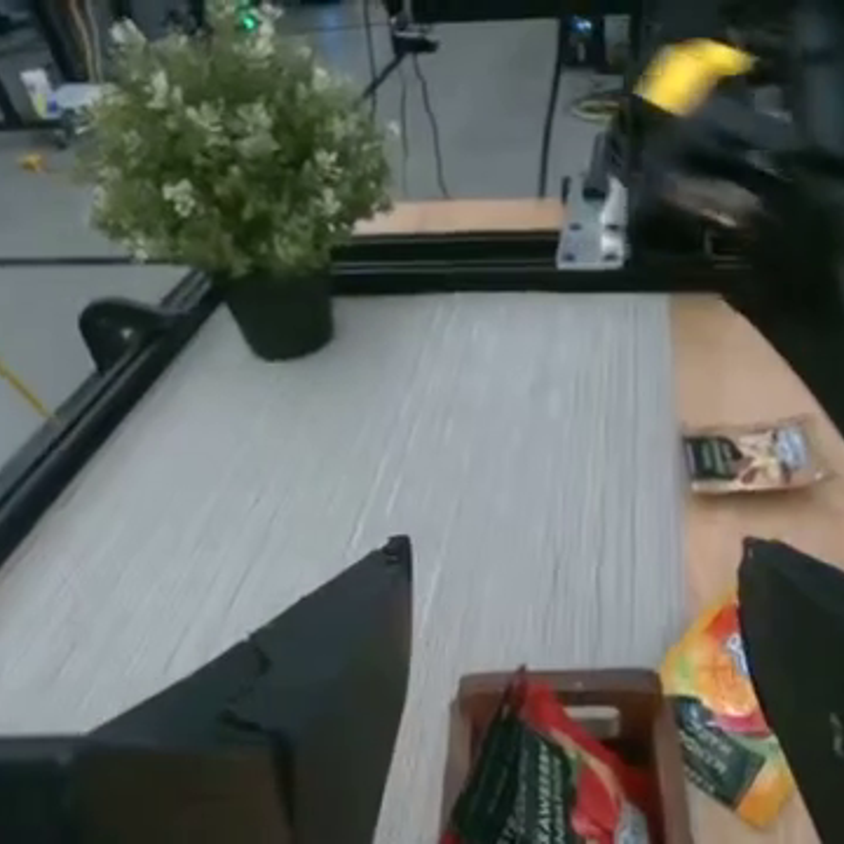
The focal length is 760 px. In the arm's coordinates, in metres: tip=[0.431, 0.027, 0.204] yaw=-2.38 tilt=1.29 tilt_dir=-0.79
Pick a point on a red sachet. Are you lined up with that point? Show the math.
Red sachet: pixel (540, 763)
Where the gripper would land if lowered vertically: below the image
Offset right in the image ≈ -0.009 m
Offset up in the image ≈ 0.047 m
Image right, in the arm's axes = (cos(yaw), sin(yaw)) = (cos(-2.38), sin(-2.38)) = (-0.724, -0.690)
Image up, in the arm's axes = (-sin(yaw), cos(yaw)) = (0.690, -0.724)
Move = offset right · image right + offset up · image up = -0.009 · (-0.724, -0.690) + 0.047 · (0.690, -0.724) = (0.039, -0.028) m
Target = tip + move = (0.431, 0.027) + (0.039, -0.028) = (0.470, -0.001) m
Distance to move = √(0.039² + (-0.028)²) = 0.048 m
Lined up (within 0.02 m)? 0.048 ≥ 0.02, so no
